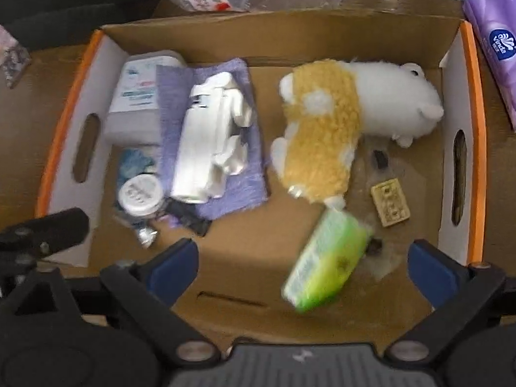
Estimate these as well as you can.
lens-to-green tissue pack distance (inches): 9.3
the green tissue pack - width (inches): 1.5
the small tan tag near column 390, row 202 distance from the green tissue pack near column 328, row 260 (inches): 2.6
measured depth of the yellow-and-white plush toy (inches): 9.8
